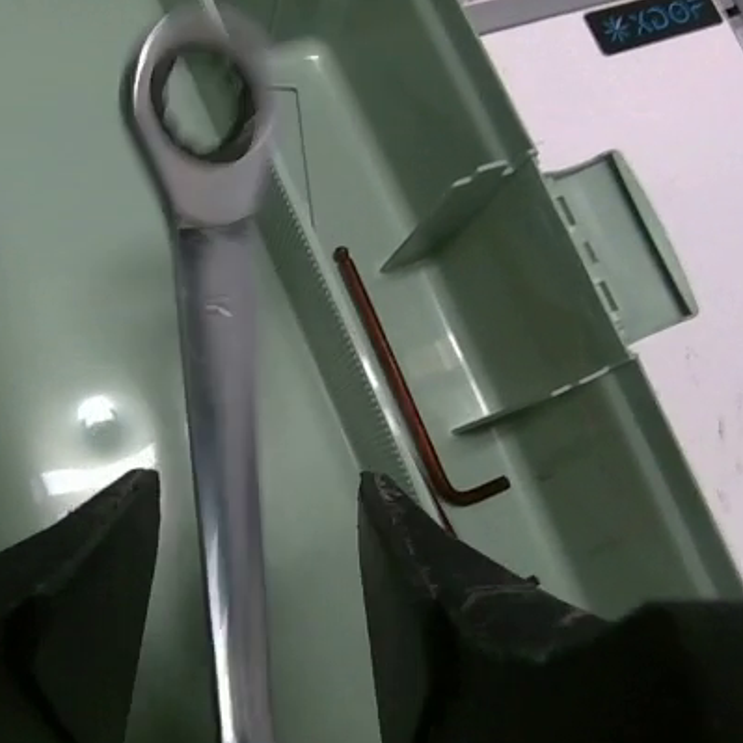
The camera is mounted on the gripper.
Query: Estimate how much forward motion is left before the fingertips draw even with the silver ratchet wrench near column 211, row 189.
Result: 38 millimeters
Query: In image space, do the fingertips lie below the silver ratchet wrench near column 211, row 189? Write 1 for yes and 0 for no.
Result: 1
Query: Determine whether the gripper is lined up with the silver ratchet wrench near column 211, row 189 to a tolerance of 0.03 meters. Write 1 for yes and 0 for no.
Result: 0
